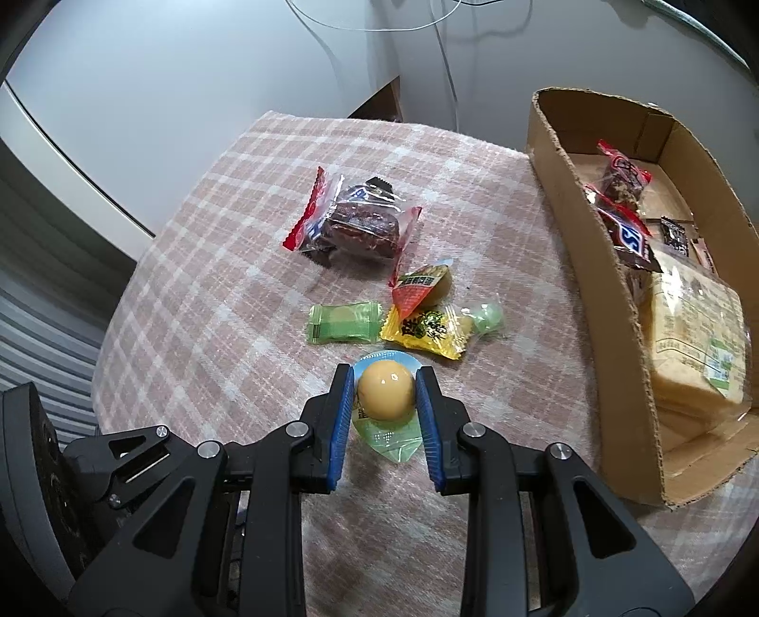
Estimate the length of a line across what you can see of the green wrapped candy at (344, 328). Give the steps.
Actual size ≈ 2.3 cm
Opposite edges: (344, 304), (345, 342)
Size in the image = sqrt((345 - 344)^2 + (342 - 304)^2) = 38 px
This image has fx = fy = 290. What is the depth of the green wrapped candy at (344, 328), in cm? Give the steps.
Depth = focal length * actual size / size in the image = 290 * 2.3 / 38 = 17.6 cm
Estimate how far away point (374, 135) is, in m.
0.24
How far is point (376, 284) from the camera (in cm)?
18.2
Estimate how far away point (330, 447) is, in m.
0.07
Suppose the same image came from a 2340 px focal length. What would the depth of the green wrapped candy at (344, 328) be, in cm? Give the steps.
Depth = focal length * actual size / size in the image = 2340 * 2.3 / 38 = 141.6 cm
